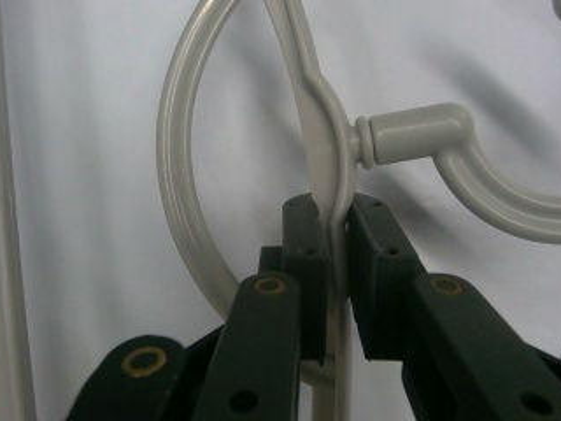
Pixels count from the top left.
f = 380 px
Question: What's the depth of the spot at pixel (25, 65) in this frame in millimetres? No need to be exact. Number only.
Answer: 138

Question: What's the depth of the spot at pixel (307, 274) in this frame in millimetres? No need to be exact. Number only.
Answer: 72

Question: What's the depth of the spot at pixel (209, 167) in this frame in millimetres? No need to be exact. Number only.
Answer: 133

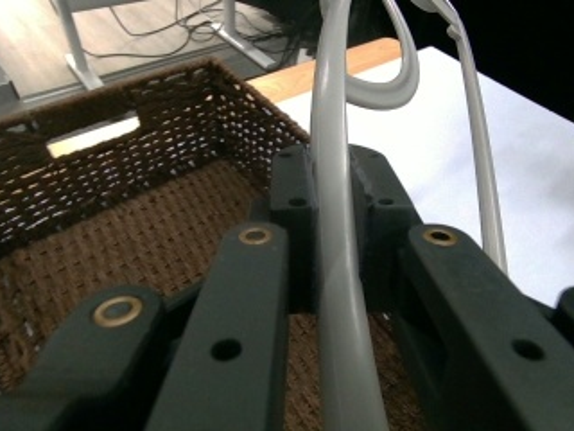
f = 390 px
Question: What's the depth of the spot at pixel (406, 394) in this frame in millimetres? No need to be exact. Number only.
Answer: 303

Question: What's the depth of the spot at pixel (537, 397) in this frame in millimetres? No need to be exact. Number only.
Answer: 46

Question: What's the depth of the spot at pixel (427, 105) in this frame in millimetres? No need to be exact. Number only.
Answer: 603

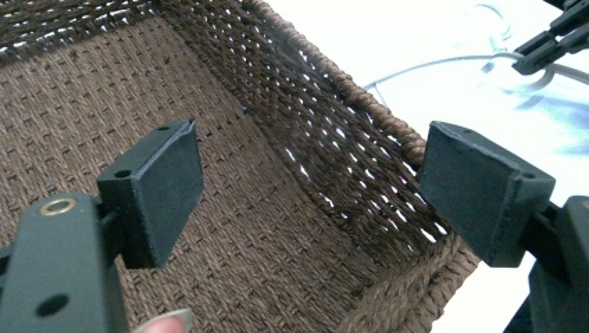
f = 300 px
Question: What's the depth of the spot at pixel (410, 201) in this frame in millimetres? No need to be exact. Number only.
Answer: 163

Question: What's the depth of the spot at pixel (545, 311) in this frame in millimetres? No need to be exact. Number only.
Answer: 65

Question: What's the depth of the spot at pixel (416, 158) in this frame in millimetres? No need to be exact. Number only.
Answer: 142

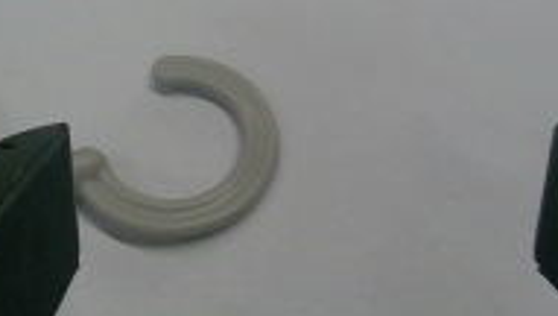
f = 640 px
Question: What's the depth of the spot at pixel (205, 296) in this frame in millimetres? No need to be exact. Number only.
Answer: 177

Question: What's the depth of the spot at pixel (13, 168) in this frame in millimetres? No need to be exact. Number only.
Answer: 83

Question: What's the depth of the spot at pixel (378, 258) in this frame in millimetres? No need to be exact. Number only.
Answer: 183

